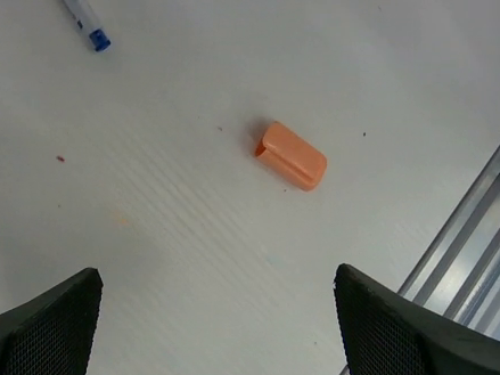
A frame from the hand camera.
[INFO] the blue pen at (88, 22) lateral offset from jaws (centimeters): left: 6
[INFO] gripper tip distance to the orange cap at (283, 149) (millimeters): 110
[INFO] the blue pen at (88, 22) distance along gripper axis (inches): 5
